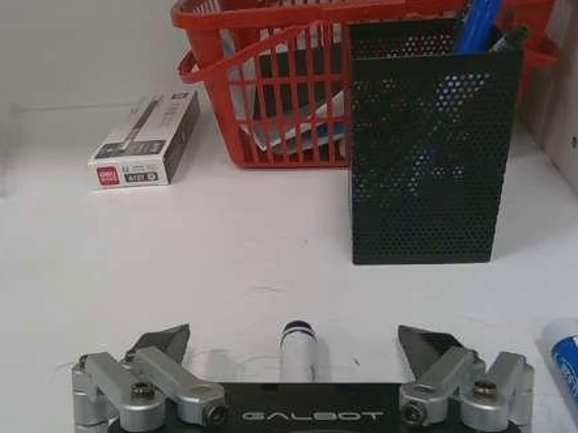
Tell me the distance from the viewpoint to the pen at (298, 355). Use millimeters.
213 mm.
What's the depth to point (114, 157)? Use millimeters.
366 mm.
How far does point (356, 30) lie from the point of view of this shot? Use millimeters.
276 mm.
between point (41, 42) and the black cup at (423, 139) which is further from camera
Point (41, 42).
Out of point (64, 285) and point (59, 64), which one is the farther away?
Point (59, 64).
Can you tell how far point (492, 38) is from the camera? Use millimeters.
249 mm.
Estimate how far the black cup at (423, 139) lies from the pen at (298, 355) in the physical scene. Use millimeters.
111 mm.
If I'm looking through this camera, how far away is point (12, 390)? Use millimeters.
218 mm.
